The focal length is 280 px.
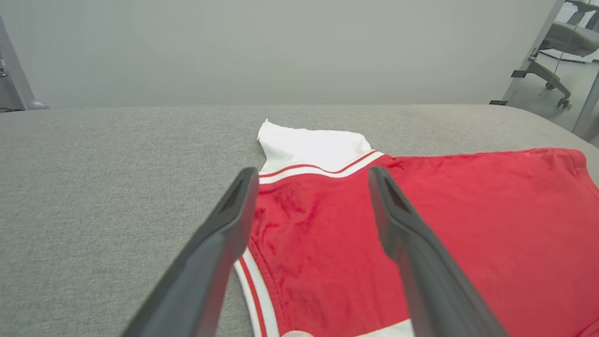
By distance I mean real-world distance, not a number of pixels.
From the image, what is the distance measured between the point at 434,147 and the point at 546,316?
22.1 cm

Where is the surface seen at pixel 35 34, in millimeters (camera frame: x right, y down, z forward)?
(-504, -255, 500)

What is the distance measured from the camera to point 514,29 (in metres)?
0.65

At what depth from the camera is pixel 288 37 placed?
0.58 meters

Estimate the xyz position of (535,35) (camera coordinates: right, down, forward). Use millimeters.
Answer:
(606, -341, 672)

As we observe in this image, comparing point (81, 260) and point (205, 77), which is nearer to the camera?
point (81, 260)

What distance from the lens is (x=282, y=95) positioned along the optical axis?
0.67 metres

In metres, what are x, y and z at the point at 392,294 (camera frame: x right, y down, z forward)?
(0.067, 0.091, 0.203)

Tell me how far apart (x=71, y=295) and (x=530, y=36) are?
0.98 m

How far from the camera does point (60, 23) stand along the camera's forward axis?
49.6 cm

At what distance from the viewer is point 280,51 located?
598mm

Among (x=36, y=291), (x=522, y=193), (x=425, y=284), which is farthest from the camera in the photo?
(x=522, y=193)

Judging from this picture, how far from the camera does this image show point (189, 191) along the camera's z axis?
0.26 m

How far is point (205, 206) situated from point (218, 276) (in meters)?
0.19

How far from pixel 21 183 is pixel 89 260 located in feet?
0.41

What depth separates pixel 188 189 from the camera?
0.853 ft

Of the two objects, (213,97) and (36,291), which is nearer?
(36,291)

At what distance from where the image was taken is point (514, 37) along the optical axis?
0.67 m

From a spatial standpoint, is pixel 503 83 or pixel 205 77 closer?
pixel 205 77

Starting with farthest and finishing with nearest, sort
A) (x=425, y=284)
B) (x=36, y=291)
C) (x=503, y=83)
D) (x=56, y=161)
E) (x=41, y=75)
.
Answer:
(x=503, y=83)
(x=41, y=75)
(x=56, y=161)
(x=36, y=291)
(x=425, y=284)

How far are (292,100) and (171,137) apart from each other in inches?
15.84

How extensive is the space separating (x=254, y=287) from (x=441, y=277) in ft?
0.51

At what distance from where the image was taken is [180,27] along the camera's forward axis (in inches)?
21.13
